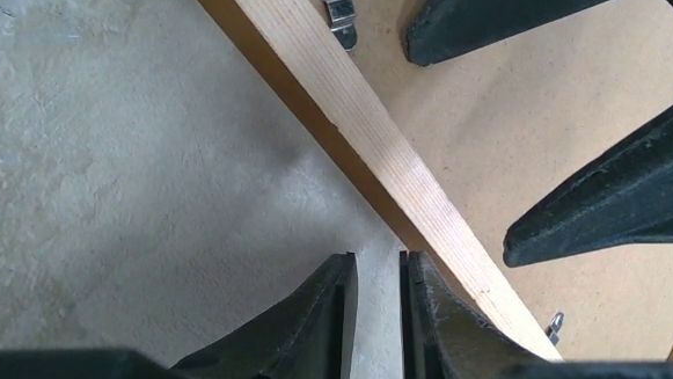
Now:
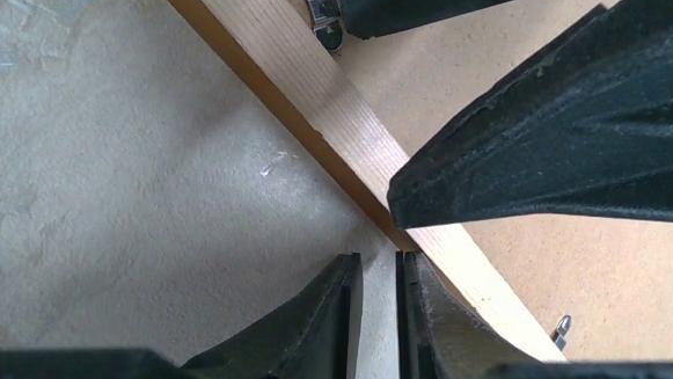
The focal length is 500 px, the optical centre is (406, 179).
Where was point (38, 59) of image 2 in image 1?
[101, 33]
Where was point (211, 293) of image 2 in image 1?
[242, 262]
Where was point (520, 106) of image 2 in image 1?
moved
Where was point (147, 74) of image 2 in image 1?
[195, 52]
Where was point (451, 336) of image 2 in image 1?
on the gripper
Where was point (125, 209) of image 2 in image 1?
[170, 176]
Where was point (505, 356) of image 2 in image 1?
on the gripper
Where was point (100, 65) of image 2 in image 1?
[154, 41]
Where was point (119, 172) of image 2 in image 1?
[166, 141]
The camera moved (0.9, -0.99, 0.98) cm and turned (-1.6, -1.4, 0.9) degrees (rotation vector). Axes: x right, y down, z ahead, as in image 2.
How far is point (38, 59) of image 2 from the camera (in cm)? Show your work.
Match in image 1: (101, 33)
Lens distortion: small
Corrected for the turn = (101, 33) rotated by (1.6, 1.4, -0.9) degrees = (113, 25)
Parallax in x = 113 - 38 = 75 px
Pixels from centre = 113 - 406 = -293 px
Depth = (focal length * move right - pixels from centre * move ahead) / parallax = (500 * 0.9 - (-293) * 0.98) / 75 = (450 - (-287.14)) / 75 = 737.14 / 75 = 9.8 cm
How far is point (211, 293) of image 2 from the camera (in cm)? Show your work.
Match in image 1: (242, 262)
Lens distortion: small
Corrected for the turn = (242, 262) rotated by (1.6, 1.4, -0.9) degrees = (257, 250)
Parallax in x = 257 - 211 = 46 px
Pixels from centre = 257 - 406 = -149 px
Depth = (focal length * move right - pixels from centre * move ahead) / parallax = (500 * 0.9 - (-149) * 0.98) / 46 = (450 - (-146.02)) / 46 = 596.02 / 46 = 13.0 cm
